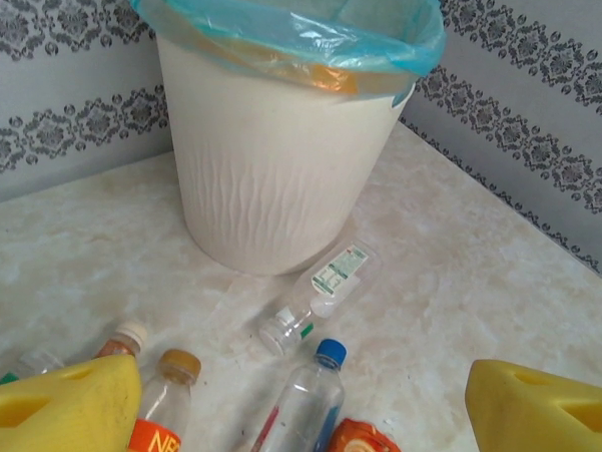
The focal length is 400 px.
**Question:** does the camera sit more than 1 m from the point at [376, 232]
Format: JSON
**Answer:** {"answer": false}

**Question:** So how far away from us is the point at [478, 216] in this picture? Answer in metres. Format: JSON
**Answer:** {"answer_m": 0.648}

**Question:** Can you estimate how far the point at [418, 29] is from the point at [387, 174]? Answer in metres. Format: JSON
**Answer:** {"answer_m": 0.325}

